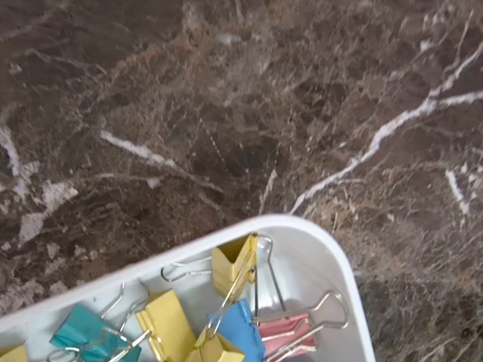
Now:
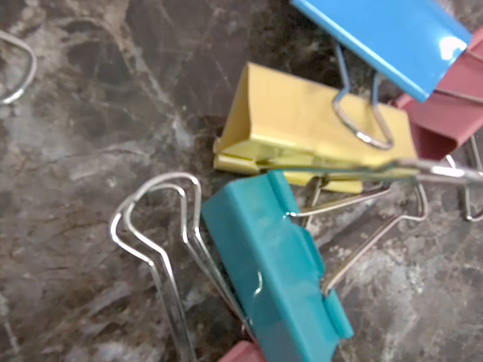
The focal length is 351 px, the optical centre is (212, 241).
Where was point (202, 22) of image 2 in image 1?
out of view
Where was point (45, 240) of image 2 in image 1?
out of view
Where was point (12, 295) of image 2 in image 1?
out of view
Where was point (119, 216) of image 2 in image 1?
out of view
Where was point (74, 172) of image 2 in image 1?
out of view
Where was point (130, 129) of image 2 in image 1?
out of view
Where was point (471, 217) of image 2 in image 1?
out of view
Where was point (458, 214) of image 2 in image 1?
out of view
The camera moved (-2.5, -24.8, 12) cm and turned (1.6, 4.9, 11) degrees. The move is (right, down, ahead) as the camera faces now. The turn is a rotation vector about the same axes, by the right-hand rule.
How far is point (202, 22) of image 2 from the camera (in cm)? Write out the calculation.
Same point in image 1: out of view, so can't triangulate
Depth ≈ 10.2 cm
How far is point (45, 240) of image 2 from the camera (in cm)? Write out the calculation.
Same point in image 1: out of view, so can't triangulate
Depth ≈ 9.2 cm
